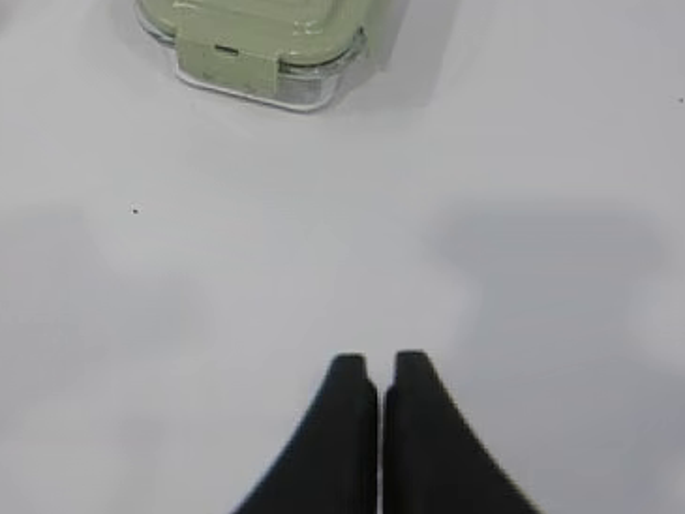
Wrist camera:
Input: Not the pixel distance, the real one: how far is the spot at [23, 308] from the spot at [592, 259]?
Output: 24.6 centimetres.
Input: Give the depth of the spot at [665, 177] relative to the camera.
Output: 44.2 centimetres.
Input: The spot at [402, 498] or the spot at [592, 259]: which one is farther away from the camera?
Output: The spot at [592, 259].
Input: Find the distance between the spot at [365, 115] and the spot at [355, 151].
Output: 2.3 centimetres.
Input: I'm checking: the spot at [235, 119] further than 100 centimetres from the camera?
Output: No.
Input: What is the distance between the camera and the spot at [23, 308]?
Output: 38.6 centimetres.
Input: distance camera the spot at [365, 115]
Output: 45.0 centimetres.
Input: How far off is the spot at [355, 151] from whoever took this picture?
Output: 43.8 centimetres.
